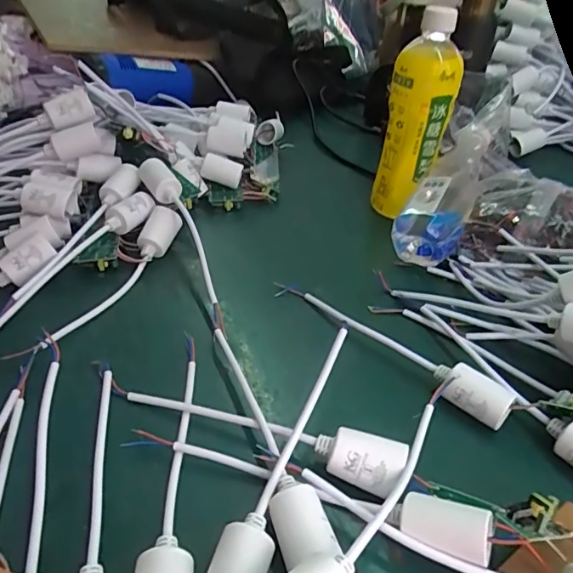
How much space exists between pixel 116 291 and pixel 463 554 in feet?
1.056

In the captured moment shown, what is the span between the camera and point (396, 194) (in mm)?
547

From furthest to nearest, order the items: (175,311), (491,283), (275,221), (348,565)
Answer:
1. (275,221)
2. (491,283)
3. (175,311)
4. (348,565)

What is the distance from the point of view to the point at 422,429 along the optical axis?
322mm

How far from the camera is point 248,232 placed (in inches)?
22.47

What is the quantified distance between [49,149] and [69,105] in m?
0.048

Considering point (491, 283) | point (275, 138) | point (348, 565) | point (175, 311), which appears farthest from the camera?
point (275, 138)

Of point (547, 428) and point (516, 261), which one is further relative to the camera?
point (516, 261)

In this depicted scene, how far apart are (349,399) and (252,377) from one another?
0.074m

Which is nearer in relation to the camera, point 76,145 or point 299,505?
point 299,505

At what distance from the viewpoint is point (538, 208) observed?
0.486 meters

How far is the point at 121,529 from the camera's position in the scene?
0.269 meters

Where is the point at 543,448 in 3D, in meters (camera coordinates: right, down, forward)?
(0.172, 0.108, 0.344)

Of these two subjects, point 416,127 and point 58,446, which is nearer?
point 58,446

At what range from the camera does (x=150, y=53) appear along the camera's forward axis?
2.524 ft

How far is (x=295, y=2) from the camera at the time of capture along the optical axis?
39.81 inches

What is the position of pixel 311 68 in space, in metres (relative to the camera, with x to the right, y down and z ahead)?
(0.040, -0.349, 0.818)

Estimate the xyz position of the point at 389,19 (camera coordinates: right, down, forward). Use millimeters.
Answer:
(178, -463, 887)

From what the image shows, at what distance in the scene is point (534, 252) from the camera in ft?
1.495

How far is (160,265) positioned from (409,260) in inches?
9.41

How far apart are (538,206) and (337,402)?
301mm

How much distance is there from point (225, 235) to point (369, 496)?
1.120ft

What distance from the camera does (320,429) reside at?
1.033 ft
